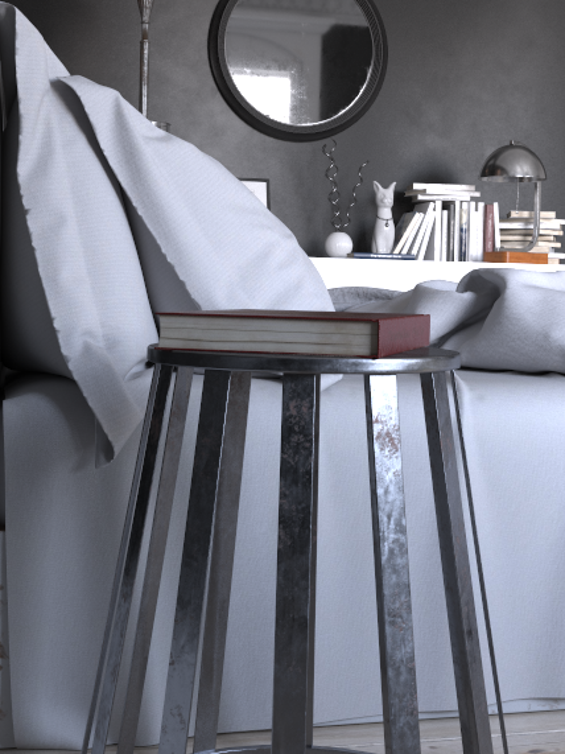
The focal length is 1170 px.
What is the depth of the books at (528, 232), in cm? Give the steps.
Endpoints: (500, 233), (562, 230)
True size: about 31.4 cm
Size in pixels = sqrt((562 - 500)^2 + (233 - 230)^2) = 62 px
Depth = focal length * true size / size in pixels = 1170 * 31.4 / 62 = 592.5 cm
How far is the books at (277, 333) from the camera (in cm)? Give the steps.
Endpoints: (157, 330), (429, 337)
True size: about 35.6 cm
Size in pixels = sqrt((429 - 157)^2 + (337 - 330)^2) = 272 px
Depth = focal length * true size / size in pixels = 1170 * 35.6 / 272 = 153.1 cm
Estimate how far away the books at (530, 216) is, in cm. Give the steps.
Endpoints: (506, 216), (556, 216)
True size: about 25.2 cm
Size in pixels = 556 - 506 = 50 px
Depth = focal length * true size / size in pixels = 1170 * 25.2 / 50 = 589.7 cm
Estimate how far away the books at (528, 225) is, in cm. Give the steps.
Endpoints: (498, 224), (564, 224)
True size: about 33.2 cm
Size in pixels = 564 - 498 = 66 px
Depth = focal length * true size / size in pixels = 1170 * 33.2 / 66 = 588.5 cm
